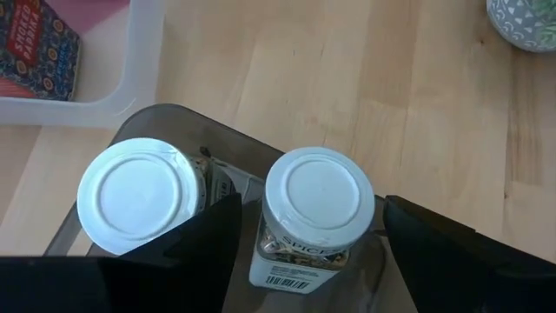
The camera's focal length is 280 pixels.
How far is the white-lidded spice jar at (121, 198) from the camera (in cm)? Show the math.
Actual span ~ 4.6 cm
Edges: (81, 222), (192, 157)
Span in the image = sqrt((192 - 81)**2 + (222 - 157)**2) = 129 px
Depth = focal length * actual span / span in the image = 280 * 4.6 / 129 = 10.0 cm
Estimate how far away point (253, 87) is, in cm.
23.9
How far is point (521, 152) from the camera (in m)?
0.252
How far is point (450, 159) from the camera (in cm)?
24.4
